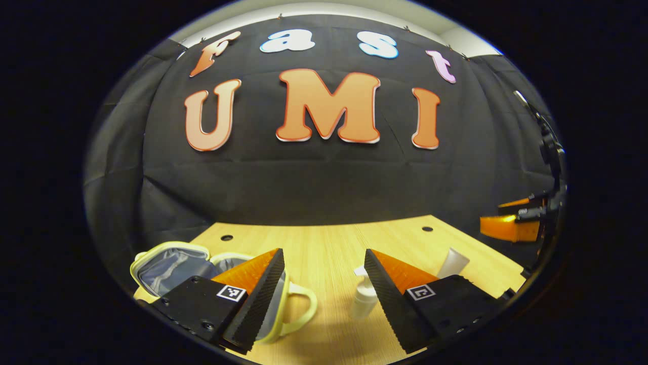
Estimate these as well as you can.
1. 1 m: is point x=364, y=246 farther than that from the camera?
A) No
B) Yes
A
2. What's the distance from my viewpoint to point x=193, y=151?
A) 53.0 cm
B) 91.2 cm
A
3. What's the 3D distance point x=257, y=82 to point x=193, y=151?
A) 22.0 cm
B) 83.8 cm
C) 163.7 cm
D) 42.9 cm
D
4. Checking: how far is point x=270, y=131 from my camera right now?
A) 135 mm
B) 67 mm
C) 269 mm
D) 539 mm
D
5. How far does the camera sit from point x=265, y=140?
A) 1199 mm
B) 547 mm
B
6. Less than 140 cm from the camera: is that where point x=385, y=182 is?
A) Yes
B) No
A
